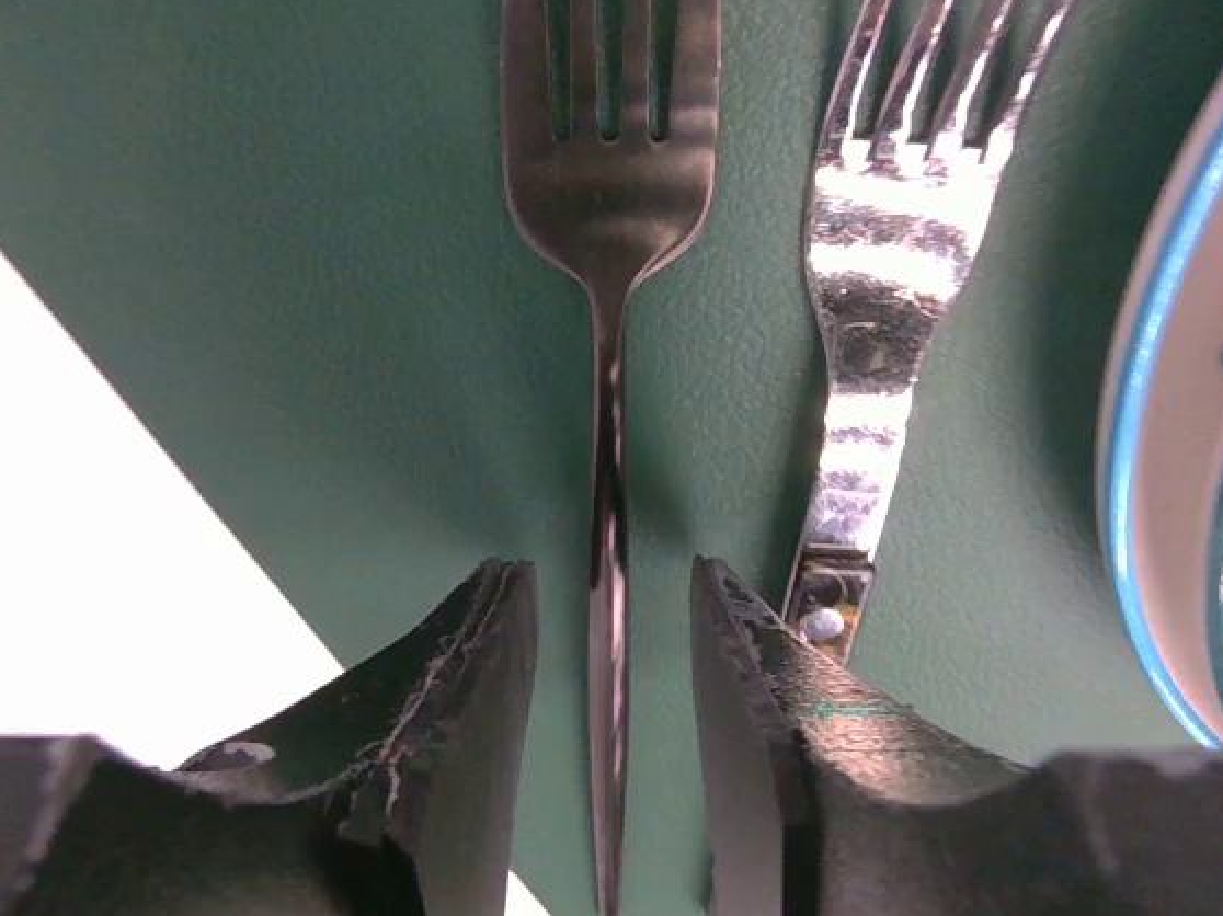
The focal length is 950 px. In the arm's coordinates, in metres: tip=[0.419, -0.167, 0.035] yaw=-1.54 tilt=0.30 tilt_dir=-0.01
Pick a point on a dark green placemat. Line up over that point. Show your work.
Dark green placemat: at (189, 93)
Where the gripper would land: (606, 562)
Offset right in the picture ≈ -0.053 m
Offset up in the picture ≈ 0.070 m
Picture right, in the arm's axes = (cos(yaw), sin(yaw)) = (cos(-1.54), sin(-1.54)) = (0.031, -1.000)
Picture up, in the arm's axes = (-sin(yaw), cos(yaw)) = (1.000, 0.031)
Move = offset right × picture right + offset up × picture up = -0.053 × (0.031, -1.000) + 0.070 × (1.000, 0.031) = (0.068, 0.055) m
Goal = tip + move = (0.419, -0.167) + (0.068, 0.055) = (0.487, -0.112) m
Distance to move = √(0.068² + 0.055²) = 0.087 m
Lined up to begin with (within 0.02 m)? 0.087 ≥ 0.02, so no
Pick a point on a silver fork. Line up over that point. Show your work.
Silver fork: at (904, 180)
Where the gripper would land: (606, 562)
Offset right in the picture ≈ 0.039 m
Offset up in the picture ≈ 0.060 m
Picture right, in the arm's axes = (cos(yaw), sin(yaw)) = (cos(-1.54), sin(-1.54)) = (0.031, -1.000)
Picture up, in the arm's axes = (-sin(yaw), cos(yaw)) = (1.000, 0.031)
Move = offset right × picture right + offset up × picture up = 0.039 × (0.031, -1.000) + 0.060 × (1.000, 0.031) = (0.061, -0.037) m
Goal = tip + move = (0.419, -0.167) + (0.061, -0.037) = (0.480, -0.204) m
Distance to move = √(0.061² + (-0.037)²) = 0.071 m
Lined up to begin with (within 0.02 m)? 0.071 ≥ 0.02, so no
